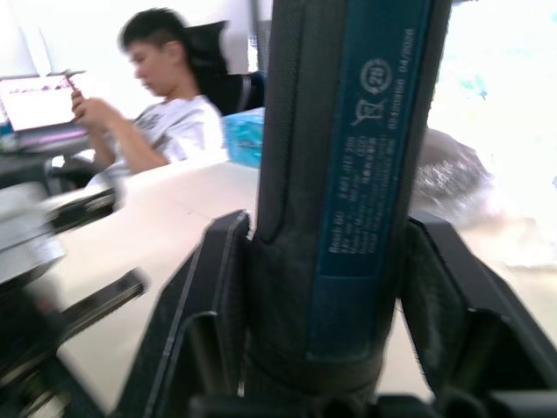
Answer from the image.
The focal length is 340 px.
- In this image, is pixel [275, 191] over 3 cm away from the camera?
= Yep
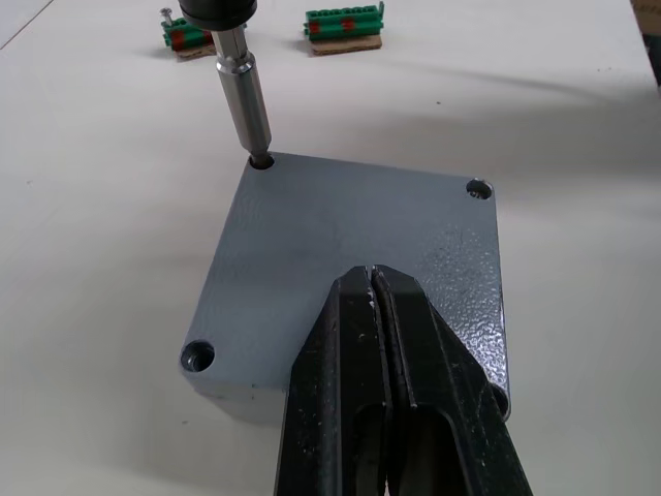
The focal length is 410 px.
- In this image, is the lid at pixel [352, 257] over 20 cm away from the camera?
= Nope
